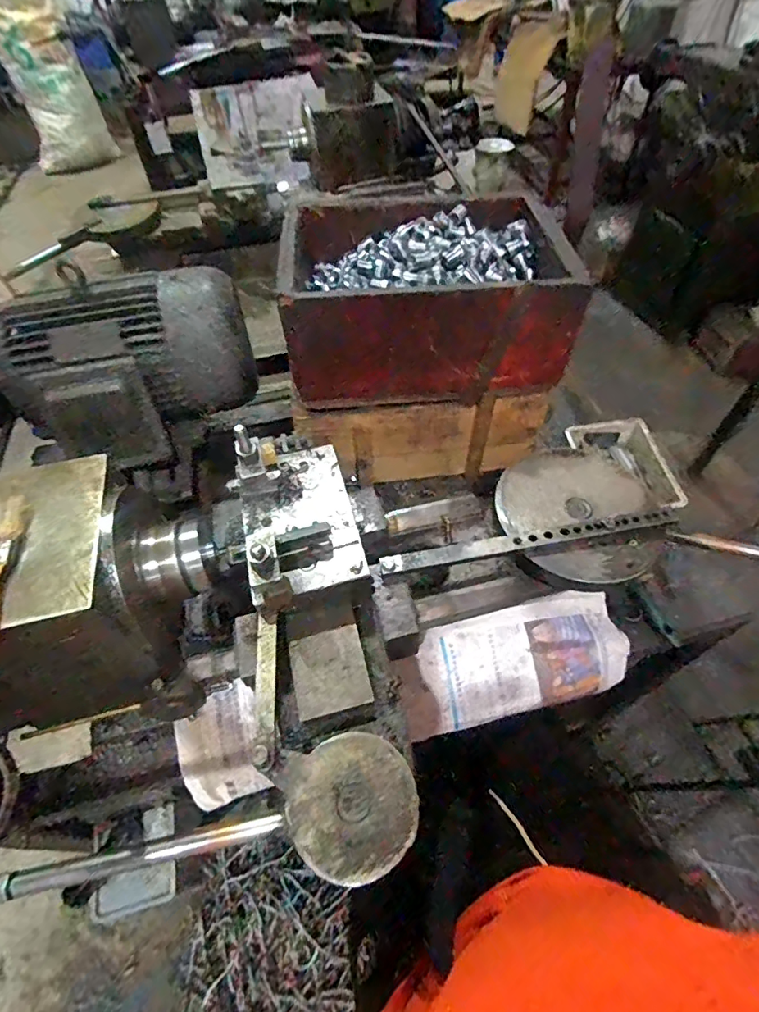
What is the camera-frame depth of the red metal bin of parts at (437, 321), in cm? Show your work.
Edges: (276, 293), (592, 293)
Actual size across the view ~ 42.0 cm
Apparent size = 592 - 276 = 316 px
Focal length ~ 490 px
Depth = focal length * actual size / apparent size = 490 * 42.0 / 316 = 65.1 cm
